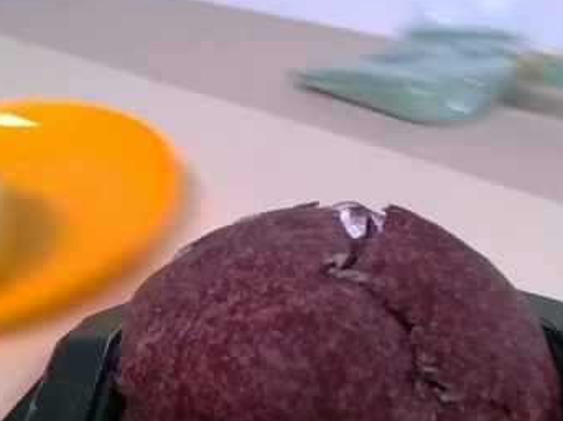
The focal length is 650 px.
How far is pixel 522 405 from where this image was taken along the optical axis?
6.3 centimetres

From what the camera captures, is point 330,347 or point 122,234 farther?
point 122,234

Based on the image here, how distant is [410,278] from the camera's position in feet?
0.219

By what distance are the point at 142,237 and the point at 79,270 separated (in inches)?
1.24

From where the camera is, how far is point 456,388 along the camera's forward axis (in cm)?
6.0

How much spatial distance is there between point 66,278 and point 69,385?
215mm

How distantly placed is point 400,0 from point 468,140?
0.674 feet

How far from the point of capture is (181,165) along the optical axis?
1.211 feet

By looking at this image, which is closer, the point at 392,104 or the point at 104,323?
the point at 104,323

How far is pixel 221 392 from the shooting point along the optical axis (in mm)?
59

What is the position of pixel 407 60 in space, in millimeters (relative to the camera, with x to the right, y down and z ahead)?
(86, -103, 467)

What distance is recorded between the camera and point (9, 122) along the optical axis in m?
0.383

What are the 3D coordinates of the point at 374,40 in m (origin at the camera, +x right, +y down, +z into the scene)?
(0.077, -0.141, 0.564)

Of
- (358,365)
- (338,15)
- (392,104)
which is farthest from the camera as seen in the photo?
(338,15)

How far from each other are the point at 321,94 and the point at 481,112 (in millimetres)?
106

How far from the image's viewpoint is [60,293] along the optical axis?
0.260 meters

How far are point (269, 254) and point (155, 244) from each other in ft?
0.770

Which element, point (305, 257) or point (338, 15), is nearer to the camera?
point (305, 257)

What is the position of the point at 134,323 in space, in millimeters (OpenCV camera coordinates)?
(-17, 13, 71)

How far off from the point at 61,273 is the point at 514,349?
0.242 meters

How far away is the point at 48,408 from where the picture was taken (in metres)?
0.063

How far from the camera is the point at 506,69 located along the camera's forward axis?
1.504 feet

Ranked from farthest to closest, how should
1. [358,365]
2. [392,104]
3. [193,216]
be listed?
[392,104], [193,216], [358,365]
